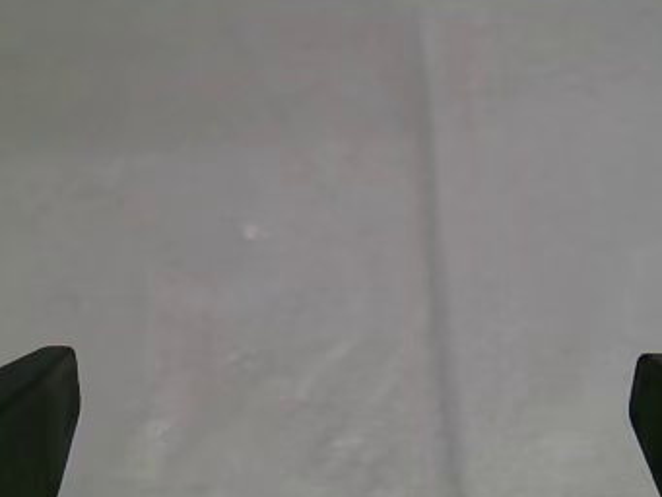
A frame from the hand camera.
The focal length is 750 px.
- In the actual world, point column 0, row 325 is how far from point column 596, row 121 in inches? Spell it out.
- ten inches
- Is point column 596, row 121 less than 17 inches out from the lens?
- yes
- Compare the depth of point column 37, row 385 and point column 569, row 313; which is closer to the camera?
- point column 37, row 385
- how far away is point column 379, row 354 from the camera in this shot
[inches] Spell it out.
- eleven inches
- the depth at point column 45, row 259 in inches? Spell it out.
- eleven inches
